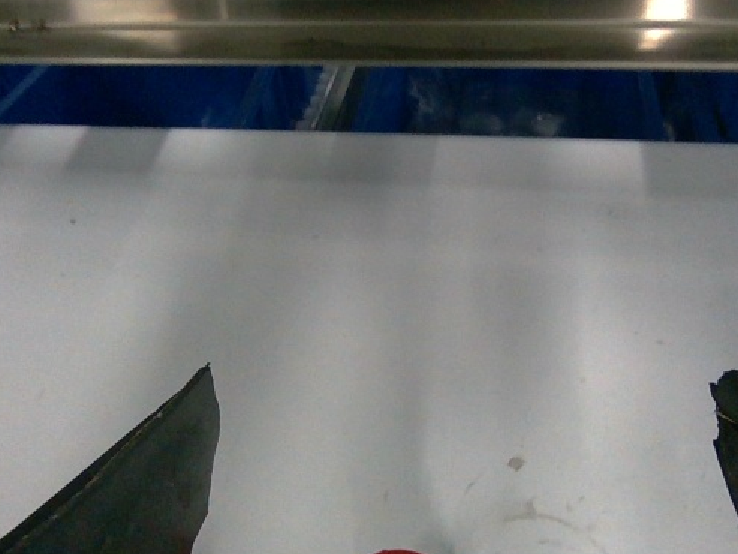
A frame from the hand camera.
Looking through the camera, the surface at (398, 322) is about 0.265 metres away.
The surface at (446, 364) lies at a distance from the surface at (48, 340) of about 0.183 metres.
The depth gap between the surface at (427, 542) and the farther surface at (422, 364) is 0.038 metres.
